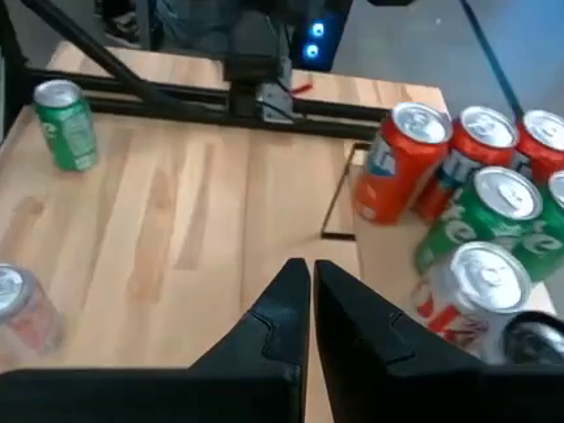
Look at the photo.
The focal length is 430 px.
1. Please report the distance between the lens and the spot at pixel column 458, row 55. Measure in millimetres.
2638 mm
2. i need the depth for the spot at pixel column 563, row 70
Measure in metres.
2.708 m
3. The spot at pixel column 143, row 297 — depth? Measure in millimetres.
521 mm
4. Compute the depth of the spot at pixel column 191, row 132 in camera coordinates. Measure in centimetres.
70.7 cm
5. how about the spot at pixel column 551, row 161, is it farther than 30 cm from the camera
yep
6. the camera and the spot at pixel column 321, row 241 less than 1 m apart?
yep
